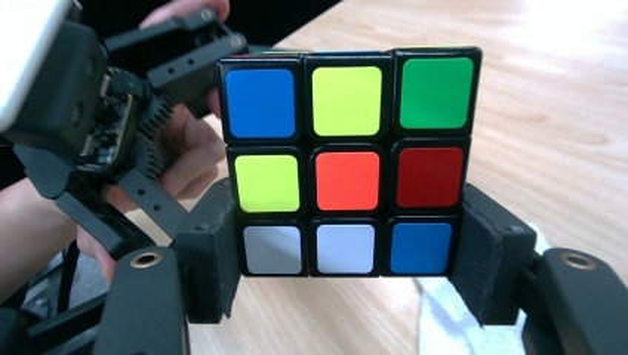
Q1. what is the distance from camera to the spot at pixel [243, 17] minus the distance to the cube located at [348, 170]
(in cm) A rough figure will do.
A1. Measured from the camera, the spot at pixel [243, 17] sits behind the cube located at [348, 170] by 94 centimeters.

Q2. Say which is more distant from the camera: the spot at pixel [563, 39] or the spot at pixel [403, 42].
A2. Given the spot at pixel [563, 39] and the spot at pixel [403, 42], the farther one from the lens is the spot at pixel [403, 42].

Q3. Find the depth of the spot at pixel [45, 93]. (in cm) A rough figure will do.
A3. Seen from the camera, the spot at pixel [45, 93] lies at a depth of 10 centimeters.

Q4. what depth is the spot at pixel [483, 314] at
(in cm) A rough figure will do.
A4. Looking through the camera, the spot at pixel [483, 314] is about 7 centimeters away.

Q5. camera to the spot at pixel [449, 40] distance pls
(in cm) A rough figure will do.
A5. Looking through the camera, the spot at pixel [449, 40] is about 36 centimeters away.

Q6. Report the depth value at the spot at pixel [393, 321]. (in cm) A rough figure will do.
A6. The estimated depth of the spot at pixel [393, 321] from the camera is 20 centimeters.

